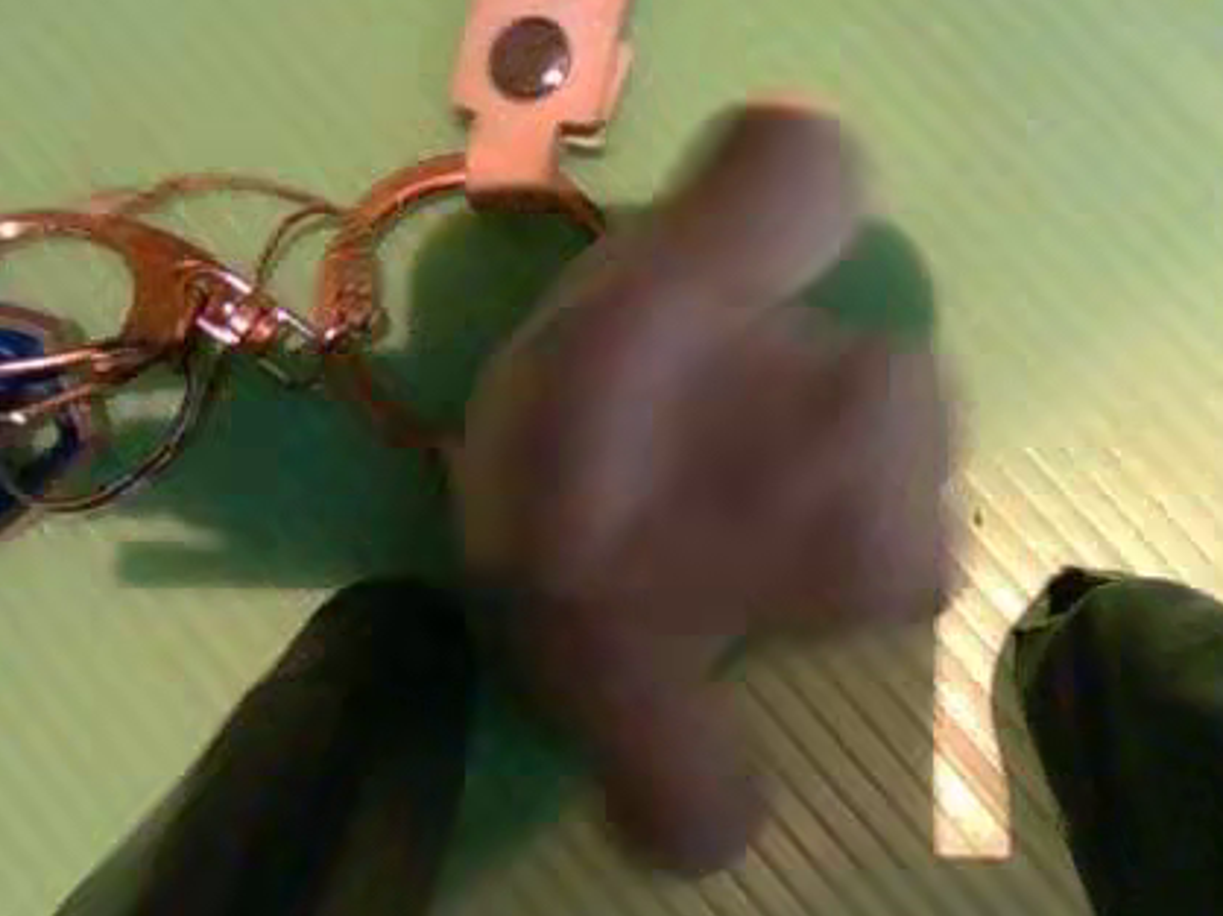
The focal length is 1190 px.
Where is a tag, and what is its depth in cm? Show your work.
Pixel: (545, 59)
Edge pixels: (473, 6), (621, 26)
Apparent size = sqrt((621 - 473)^2 + (26 - 6)^2) = 149 px
Physical size: about 1.5 cm
Depth = focal length * physical size / apparent size = 1190 * 1.5 / 149 = 12.0 cm
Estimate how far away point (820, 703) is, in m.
0.107
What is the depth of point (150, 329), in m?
0.111
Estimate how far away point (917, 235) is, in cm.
11.4
